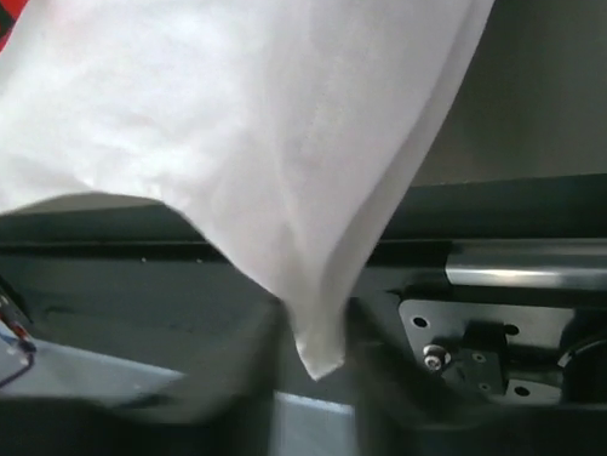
Input: Which would the camera see as farther away: point (93, 415) or point (96, 255)? Format: JSON
Output: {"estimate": "point (96, 255)"}
Input: How far off is point (57, 189) from whoever took this picture, in millimetres? Format: JSON
Output: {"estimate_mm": 260}
Input: So which is further, point (150, 303) or point (104, 47)? Format: JSON
Output: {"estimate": "point (150, 303)"}
